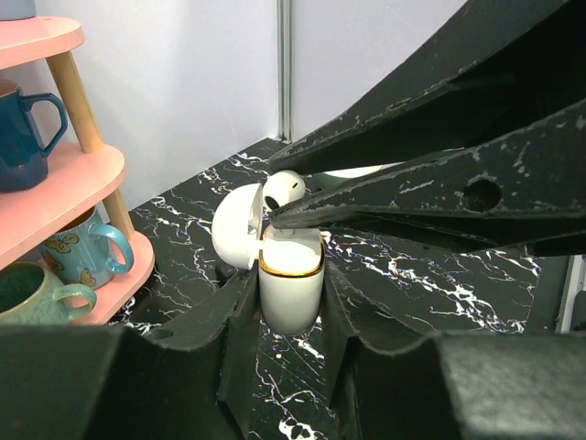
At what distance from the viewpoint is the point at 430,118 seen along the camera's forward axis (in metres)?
0.103

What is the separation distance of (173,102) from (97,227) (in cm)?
34.4

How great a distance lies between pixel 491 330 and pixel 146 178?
0.674m

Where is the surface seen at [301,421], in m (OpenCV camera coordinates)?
(0.009, 0.229, 0.410)

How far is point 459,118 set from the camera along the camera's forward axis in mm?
104

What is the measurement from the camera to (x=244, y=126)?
91.4 centimetres

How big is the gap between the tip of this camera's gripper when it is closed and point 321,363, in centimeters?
36.0

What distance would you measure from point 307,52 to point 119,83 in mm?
460

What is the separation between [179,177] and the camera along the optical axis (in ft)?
2.640

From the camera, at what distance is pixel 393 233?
0.138 m

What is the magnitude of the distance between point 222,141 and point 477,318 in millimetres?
659

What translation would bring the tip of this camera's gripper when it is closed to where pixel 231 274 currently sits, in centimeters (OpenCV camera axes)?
(-9.9, 6.2, 42.0)

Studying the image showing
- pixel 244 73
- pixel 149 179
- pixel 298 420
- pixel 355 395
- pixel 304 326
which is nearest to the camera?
pixel 355 395

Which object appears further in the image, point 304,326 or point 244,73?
point 244,73

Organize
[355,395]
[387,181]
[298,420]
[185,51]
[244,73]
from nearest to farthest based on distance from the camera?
1. [355,395]
2. [387,181]
3. [298,420]
4. [185,51]
5. [244,73]

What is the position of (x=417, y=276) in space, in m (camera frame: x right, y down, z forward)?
(0.204, 0.088, 0.592)

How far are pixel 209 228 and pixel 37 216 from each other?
1.043ft

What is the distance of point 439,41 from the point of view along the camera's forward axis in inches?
3.54

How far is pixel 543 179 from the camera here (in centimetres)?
6.9

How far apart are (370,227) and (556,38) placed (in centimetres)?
8.0

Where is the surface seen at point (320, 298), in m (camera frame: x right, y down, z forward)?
(0.009, 0.026, 0.124)

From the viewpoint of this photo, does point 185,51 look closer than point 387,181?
No

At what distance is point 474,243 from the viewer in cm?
12.8

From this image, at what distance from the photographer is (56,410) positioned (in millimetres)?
30

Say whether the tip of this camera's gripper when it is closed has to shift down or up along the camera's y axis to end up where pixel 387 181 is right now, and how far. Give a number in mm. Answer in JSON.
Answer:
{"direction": "up", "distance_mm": 31}

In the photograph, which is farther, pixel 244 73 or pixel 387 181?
pixel 244 73

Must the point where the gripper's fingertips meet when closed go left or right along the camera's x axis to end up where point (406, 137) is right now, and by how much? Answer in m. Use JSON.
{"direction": "right", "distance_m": 0.038}
